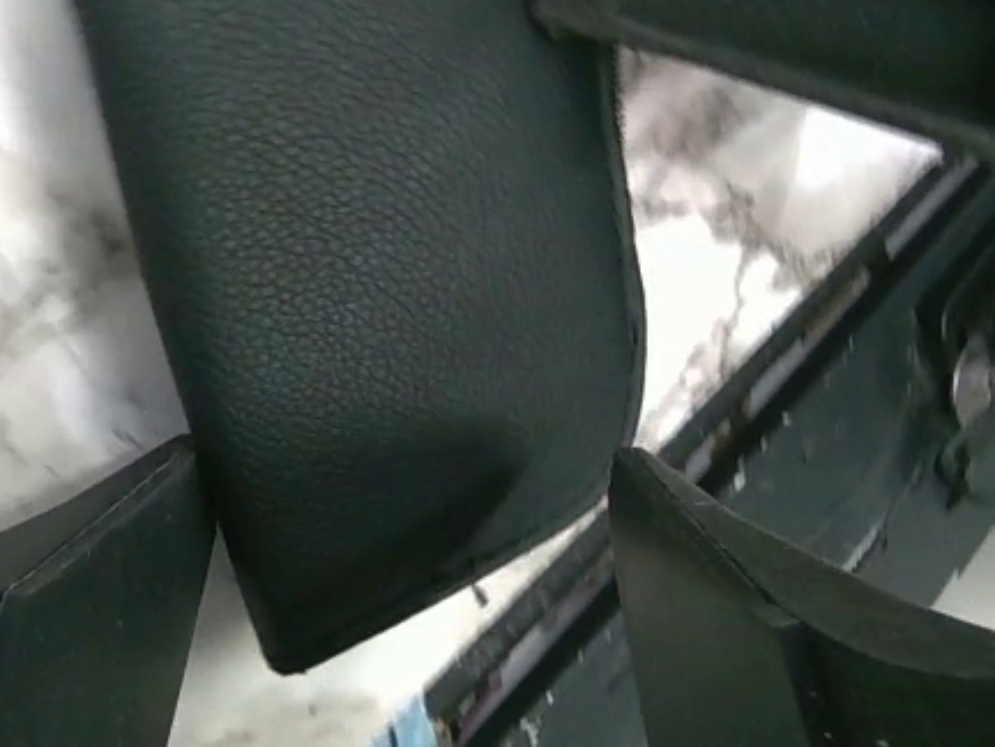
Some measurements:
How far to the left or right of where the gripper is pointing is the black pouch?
left 0.004m
